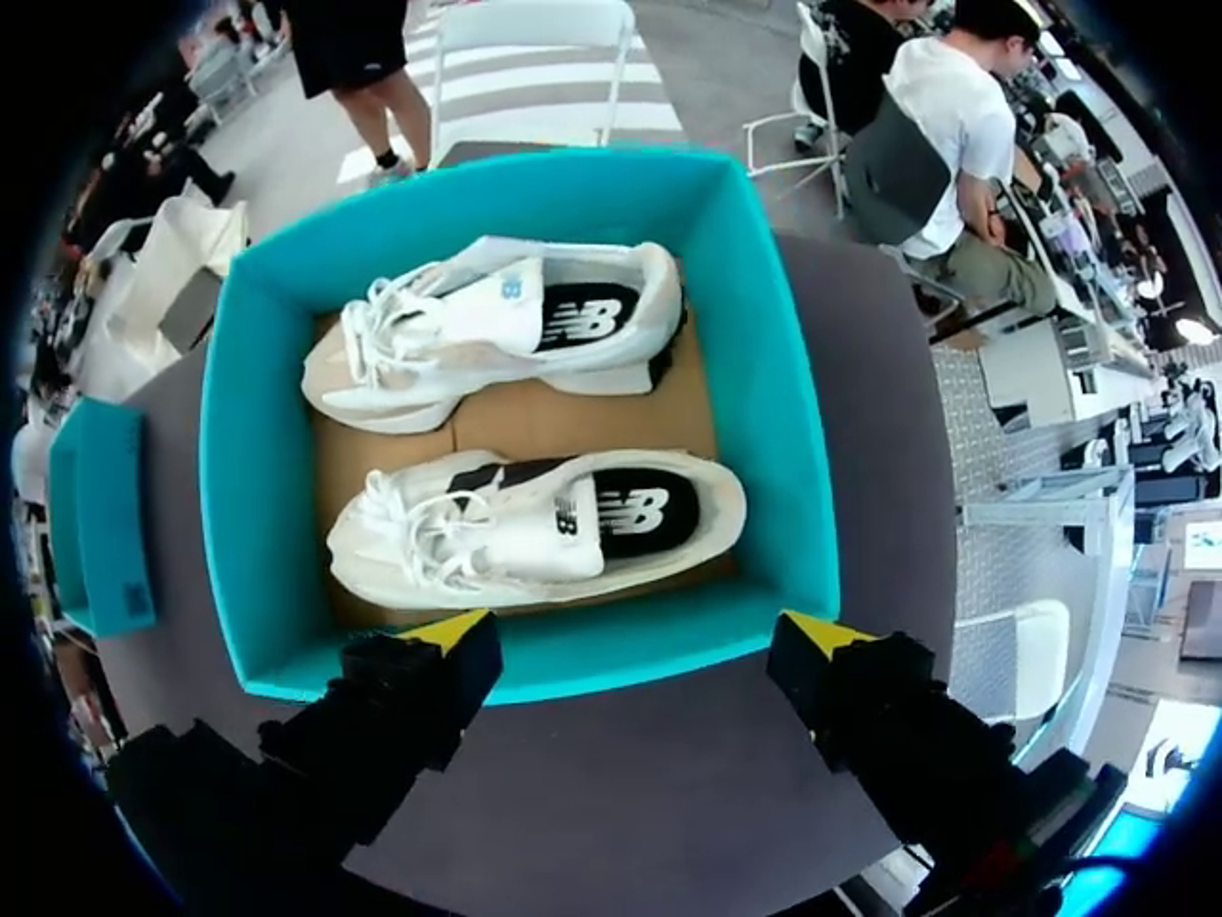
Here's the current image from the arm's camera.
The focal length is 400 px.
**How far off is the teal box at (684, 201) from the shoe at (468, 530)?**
26.8 cm

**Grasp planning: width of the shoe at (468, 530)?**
7.9 cm

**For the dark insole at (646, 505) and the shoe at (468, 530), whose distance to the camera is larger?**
the dark insole

